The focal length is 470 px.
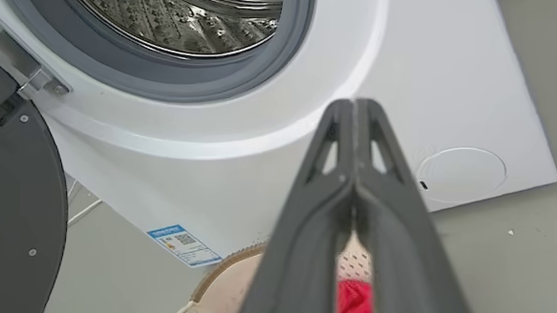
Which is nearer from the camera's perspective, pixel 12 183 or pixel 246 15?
pixel 12 183

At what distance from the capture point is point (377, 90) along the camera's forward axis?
0.504 metres

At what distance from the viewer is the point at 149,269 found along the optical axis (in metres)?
1.012

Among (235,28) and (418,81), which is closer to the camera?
(418,81)

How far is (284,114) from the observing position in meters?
0.579

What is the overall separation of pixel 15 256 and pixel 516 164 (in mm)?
590

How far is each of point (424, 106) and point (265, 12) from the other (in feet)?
1.565

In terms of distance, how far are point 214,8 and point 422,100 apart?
529 mm

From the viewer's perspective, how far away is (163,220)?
773 millimetres

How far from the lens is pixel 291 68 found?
1.732ft

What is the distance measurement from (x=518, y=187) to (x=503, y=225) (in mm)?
59

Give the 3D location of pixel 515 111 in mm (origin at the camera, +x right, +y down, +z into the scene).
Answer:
(264, -49, 498)

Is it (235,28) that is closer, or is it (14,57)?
(14,57)

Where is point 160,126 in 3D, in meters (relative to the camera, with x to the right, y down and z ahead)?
(-0.151, -0.041, 0.637)

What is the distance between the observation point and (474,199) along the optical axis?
62.3cm

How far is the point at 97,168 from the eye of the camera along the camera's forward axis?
70.0cm

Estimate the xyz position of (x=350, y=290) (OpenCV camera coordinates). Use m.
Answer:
(0.086, 0.160, 0.587)

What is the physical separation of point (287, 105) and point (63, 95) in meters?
0.283

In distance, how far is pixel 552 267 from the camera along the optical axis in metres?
0.550

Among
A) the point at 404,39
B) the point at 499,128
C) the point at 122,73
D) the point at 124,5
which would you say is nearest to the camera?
the point at 404,39

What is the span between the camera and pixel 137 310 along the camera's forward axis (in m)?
0.950

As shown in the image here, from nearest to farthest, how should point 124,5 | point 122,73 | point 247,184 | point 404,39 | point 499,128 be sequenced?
point 404,39 → point 499,128 → point 122,73 → point 247,184 → point 124,5

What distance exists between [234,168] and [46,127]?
0.229m
